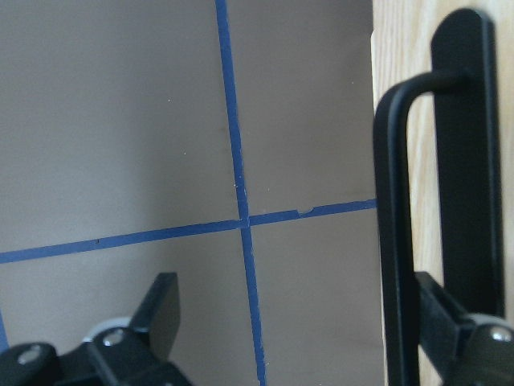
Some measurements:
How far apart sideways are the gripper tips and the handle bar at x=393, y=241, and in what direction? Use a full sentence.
The sideways correction needed to align the end effector with the handle bar at x=393, y=241 is 3.5 cm to the right.

